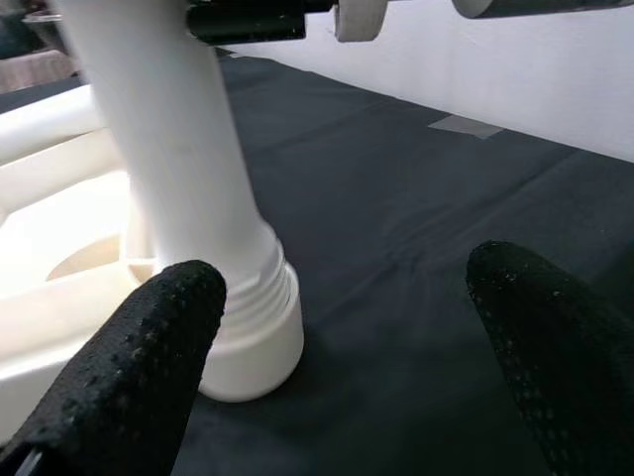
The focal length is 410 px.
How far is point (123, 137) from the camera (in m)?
0.136
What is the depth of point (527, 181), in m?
0.327
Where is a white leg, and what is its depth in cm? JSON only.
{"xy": [155, 78], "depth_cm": 12.6}
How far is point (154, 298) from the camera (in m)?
0.076
